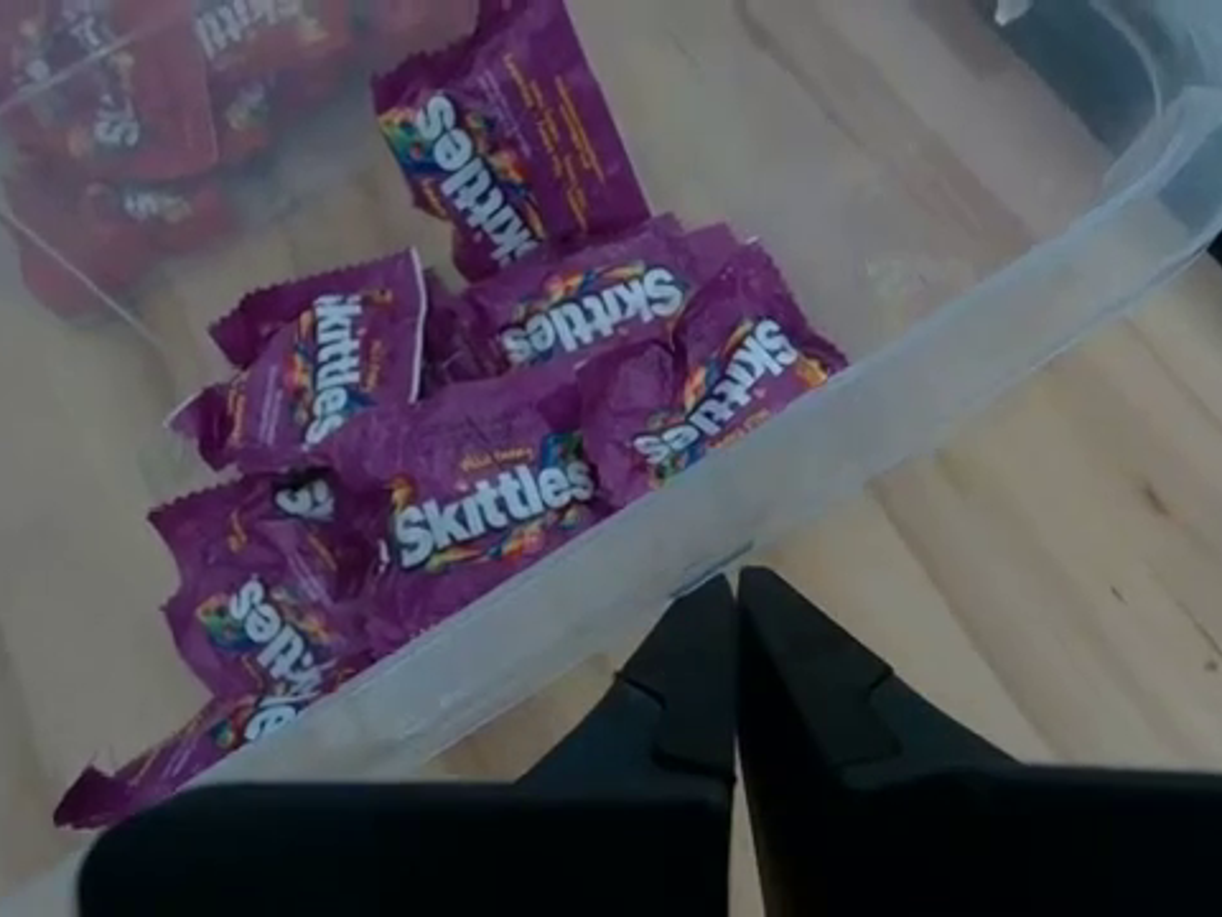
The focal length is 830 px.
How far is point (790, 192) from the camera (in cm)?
27.5
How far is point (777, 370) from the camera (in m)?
0.222
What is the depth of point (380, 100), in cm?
22.0
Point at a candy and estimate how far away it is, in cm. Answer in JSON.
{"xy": [497, 118], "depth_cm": 22.5}
